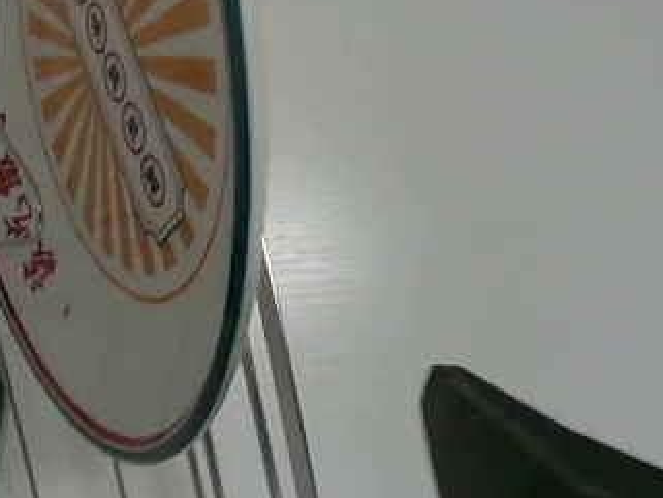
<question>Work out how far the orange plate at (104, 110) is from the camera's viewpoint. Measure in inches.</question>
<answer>6.3 in</answer>
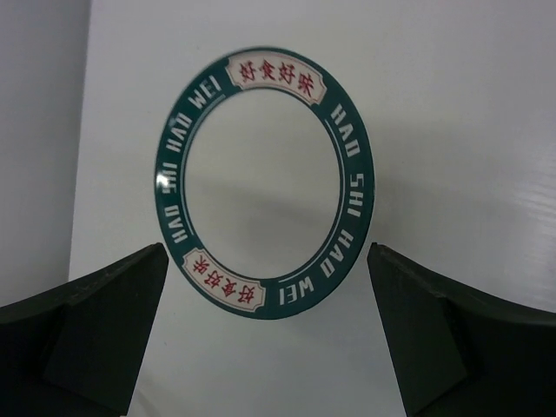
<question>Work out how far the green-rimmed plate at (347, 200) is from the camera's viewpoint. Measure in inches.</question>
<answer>8.1 in</answer>
